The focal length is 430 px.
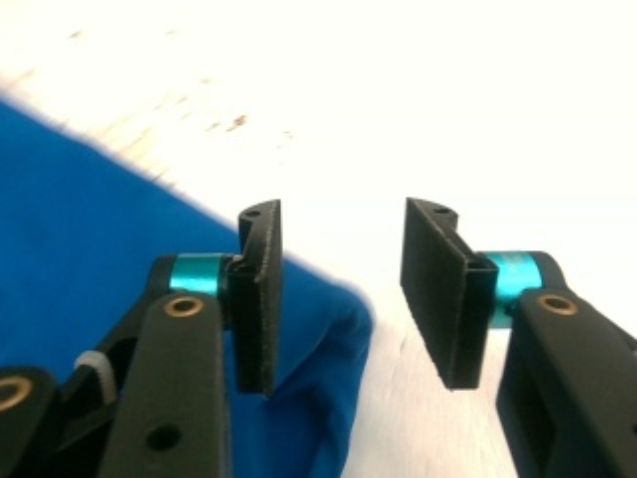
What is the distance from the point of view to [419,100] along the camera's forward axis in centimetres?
24.9

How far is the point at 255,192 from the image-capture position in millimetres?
211

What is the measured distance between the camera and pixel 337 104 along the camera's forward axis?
0.819ft

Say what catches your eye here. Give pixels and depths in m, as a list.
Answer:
- cloth (28, 218): 0.206 m

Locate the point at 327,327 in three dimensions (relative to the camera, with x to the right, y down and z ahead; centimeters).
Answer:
(0.3, 3.2, 15.9)

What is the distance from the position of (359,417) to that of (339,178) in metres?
0.113

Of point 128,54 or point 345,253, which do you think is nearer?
point 345,253

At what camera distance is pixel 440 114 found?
0.787 feet

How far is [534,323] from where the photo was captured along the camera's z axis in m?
0.067

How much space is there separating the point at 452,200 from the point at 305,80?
12.3 centimetres

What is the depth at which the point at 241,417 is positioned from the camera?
14.0cm

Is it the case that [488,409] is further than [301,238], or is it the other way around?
[301,238]

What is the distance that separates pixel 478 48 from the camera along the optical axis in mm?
277

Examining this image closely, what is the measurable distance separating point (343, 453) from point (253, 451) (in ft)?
0.095

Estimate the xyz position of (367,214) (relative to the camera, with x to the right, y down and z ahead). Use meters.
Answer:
(0.022, -0.011, 0.200)

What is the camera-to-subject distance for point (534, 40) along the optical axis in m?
0.279

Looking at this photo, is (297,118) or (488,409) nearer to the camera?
(488,409)

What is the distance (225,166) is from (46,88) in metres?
0.155
